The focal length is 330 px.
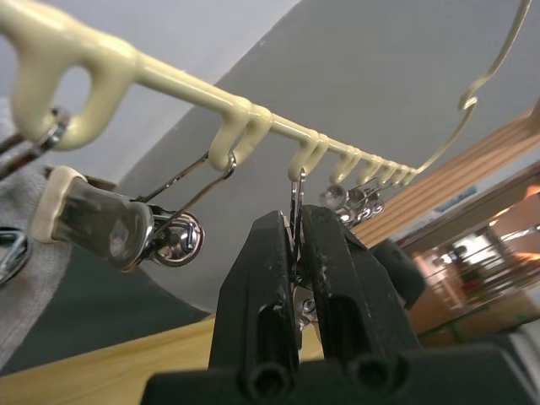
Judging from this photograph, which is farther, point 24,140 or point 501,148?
point 501,148

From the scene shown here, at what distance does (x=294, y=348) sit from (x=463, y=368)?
0.030 meters

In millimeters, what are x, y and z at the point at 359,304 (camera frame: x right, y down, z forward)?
(16, 19, 62)

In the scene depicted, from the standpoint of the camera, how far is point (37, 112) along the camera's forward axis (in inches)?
2.86

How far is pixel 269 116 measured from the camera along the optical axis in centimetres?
9.7

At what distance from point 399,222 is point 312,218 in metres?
0.376

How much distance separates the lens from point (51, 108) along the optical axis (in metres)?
0.077

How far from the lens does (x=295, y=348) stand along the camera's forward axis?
0.064 meters

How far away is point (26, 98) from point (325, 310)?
76mm

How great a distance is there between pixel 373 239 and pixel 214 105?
0.401 meters

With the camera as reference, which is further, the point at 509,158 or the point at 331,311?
the point at 509,158

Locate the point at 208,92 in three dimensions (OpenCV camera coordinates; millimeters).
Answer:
(-15, -27, 79)

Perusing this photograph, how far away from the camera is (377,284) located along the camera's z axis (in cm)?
6.6

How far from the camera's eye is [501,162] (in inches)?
15.34

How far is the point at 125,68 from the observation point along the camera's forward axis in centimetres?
6.7

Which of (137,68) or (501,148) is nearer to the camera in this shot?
(137,68)

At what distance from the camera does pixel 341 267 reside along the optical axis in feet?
0.224

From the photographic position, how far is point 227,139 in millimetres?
94

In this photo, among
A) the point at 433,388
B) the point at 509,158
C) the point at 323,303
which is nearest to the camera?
the point at 433,388

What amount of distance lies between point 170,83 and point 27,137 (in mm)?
38

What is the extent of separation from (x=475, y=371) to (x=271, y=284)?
37 millimetres

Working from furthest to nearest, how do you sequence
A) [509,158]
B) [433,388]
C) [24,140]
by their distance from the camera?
[509,158], [24,140], [433,388]

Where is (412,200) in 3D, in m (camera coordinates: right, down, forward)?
(0.184, -0.004, 0.432)
